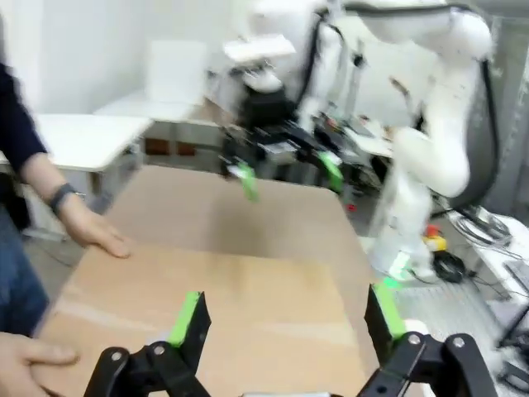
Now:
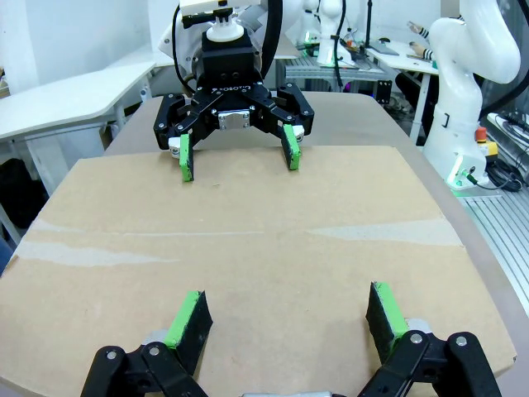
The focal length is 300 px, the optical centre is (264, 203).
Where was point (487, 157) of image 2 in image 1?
[434, 252]
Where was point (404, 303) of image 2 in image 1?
[303, 377]
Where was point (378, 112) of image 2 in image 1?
[336, 209]
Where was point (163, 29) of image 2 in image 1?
[161, 82]
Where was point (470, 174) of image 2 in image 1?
[412, 269]
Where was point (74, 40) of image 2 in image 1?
[78, 75]
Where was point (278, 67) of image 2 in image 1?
hidden
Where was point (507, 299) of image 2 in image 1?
hidden
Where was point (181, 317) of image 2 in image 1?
on the gripper
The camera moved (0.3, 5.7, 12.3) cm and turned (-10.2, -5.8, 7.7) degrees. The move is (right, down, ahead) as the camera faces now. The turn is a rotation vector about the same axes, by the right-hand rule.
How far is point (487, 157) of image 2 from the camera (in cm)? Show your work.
In image 1: (434, 252)
Lens distortion: too large to triangulate
Depth ~ 67.5 cm
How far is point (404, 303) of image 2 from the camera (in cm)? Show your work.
In image 1: (303, 377)
Lens distortion: too large to triangulate
Depth ~ 15.3 cm
